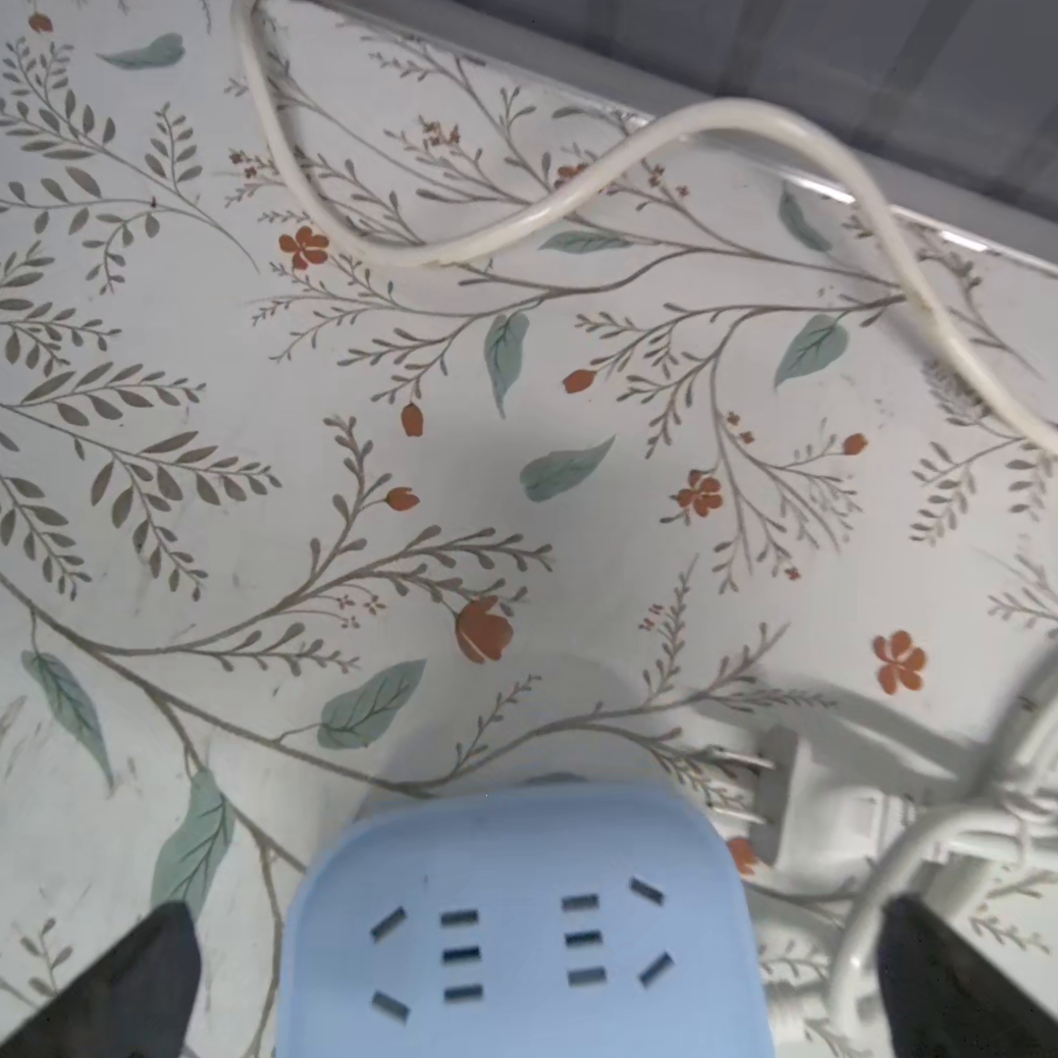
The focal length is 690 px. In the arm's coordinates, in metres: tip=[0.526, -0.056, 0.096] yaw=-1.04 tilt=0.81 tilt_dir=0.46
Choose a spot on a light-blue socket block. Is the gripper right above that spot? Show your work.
Light-blue socket block: pixel (525, 1040)
Where the gripper would land: (512, 899)
Error right in the image ≈ 0.002 m
Error up in the image ≈ -0.023 m
Image right, in the arm's axes = (cos(yaw), sin(yaw)) = (cos(-1.04), sin(-1.04)) = (0.506, -0.862)
Image up, in the arm's axes = (-sin(yaw), cos(yaw)) = (0.862, 0.506)
Move = error right · image right + error up · image up = 0.002 · (0.506, -0.862) + (-0.023) · (0.862, 0.506) = (-0.019, -0.013) m
Goal = tip + move = (0.526, -0.056) + (-0.019, -0.013) = (0.507, -0.069) m
Distance to move = √((-0.019)² + (-0.013)²) = 0.023 m
Lined up (within 0.02 m)? 0.023 ≥ 0.02, so no
